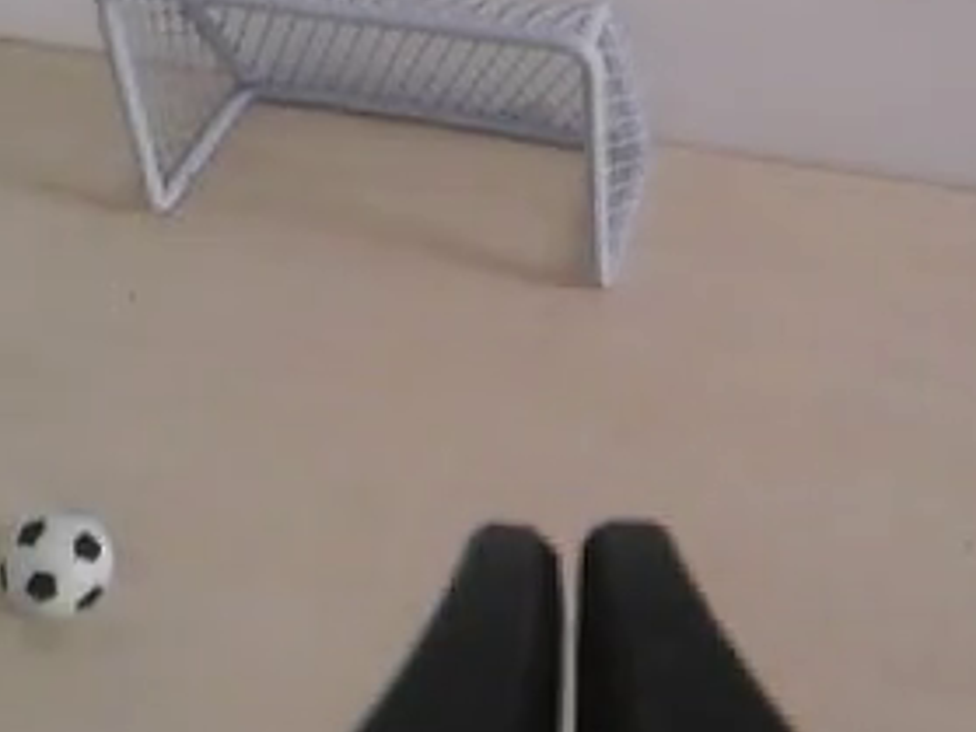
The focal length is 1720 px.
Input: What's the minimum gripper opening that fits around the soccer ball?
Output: 3.5 centimetres.
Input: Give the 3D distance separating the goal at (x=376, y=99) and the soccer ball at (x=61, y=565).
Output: 27.5 centimetres.
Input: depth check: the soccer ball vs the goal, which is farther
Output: The goal.
